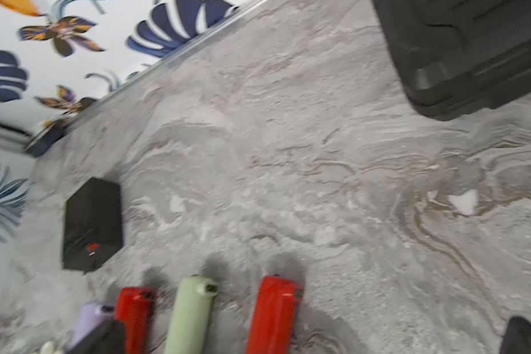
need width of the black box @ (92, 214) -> A gripper closing on the black box @ (92, 214) needs an opening of about 8.1 cm.
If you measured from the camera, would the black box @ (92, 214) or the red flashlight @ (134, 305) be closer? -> Between the black box @ (92, 214) and the red flashlight @ (134, 305), the one that comes first in depth is the red flashlight.
